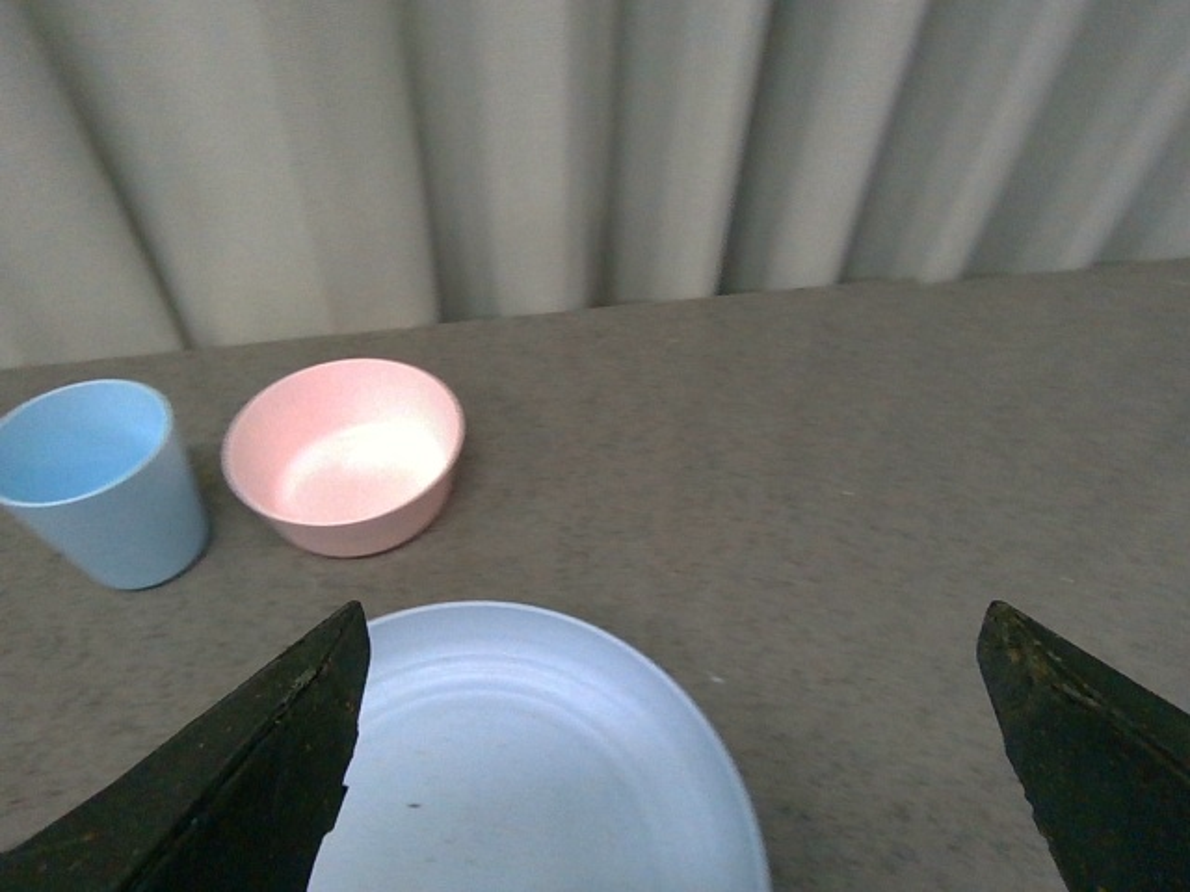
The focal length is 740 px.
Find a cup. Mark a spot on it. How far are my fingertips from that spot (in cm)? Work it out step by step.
Where the fingertips would meet: pixel (653, 621), depth ≈ 10.0 cm
Cup: pixel (108, 524), depth ≈ 32.4 cm
Ahead = object depth − fingertip depth = 32.4 − 10.0 = 22.4 cm
Right of the fingertips ≈ -22.3 cm
Down from the fingertips ≈ 0.8 cm
Distance = √(ahead² + right² + down²) = √(22.4² + (-22.3)² + 0.8²) = 31.6 cm
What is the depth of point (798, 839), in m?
0.299
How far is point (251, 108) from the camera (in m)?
0.391
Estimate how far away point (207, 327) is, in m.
0.502
